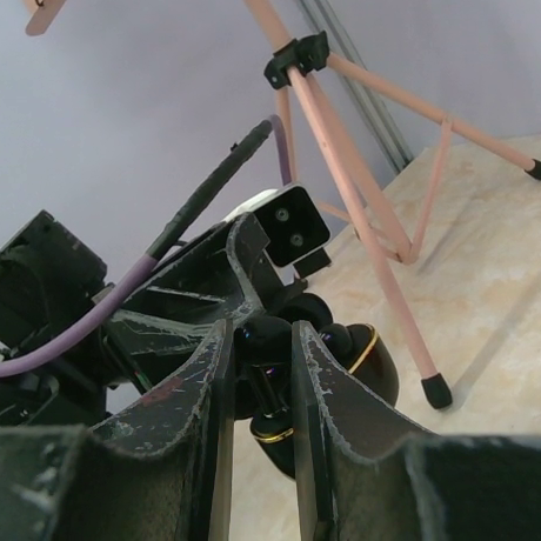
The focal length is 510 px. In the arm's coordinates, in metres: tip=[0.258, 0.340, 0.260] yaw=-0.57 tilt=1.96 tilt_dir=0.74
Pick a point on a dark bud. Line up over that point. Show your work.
Dark bud: pixel (261, 360)
Where the gripper would land: (267, 332)
Error right in the picture ≈ -0.005 m
Error up in the picture ≈ -0.005 m
Picture right, in the arm's axes = (cos(yaw), sin(yaw)) = (cos(-0.57), sin(-0.57)) = (0.842, -0.540)
Picture up, in the arm's axes = (-sin(yaw), cos(yaw)) = (0.540, 0.842)
Move = error right × picture right + error up × picture up = -0.005 × (0.842, -0.540) + (-0.005) × (0.540, 0.842) = (-0.007, -0.002) m
New position = tip + move = (0.258, 0.340) + (-0.007, -0.002) = (0.251, 0.338) m
Length of the move = √((-0.007)² + (-0.002)²) = 0.007 m
Lined up before the move (within 0.02 m)? 0.007 < 0.02, so yes
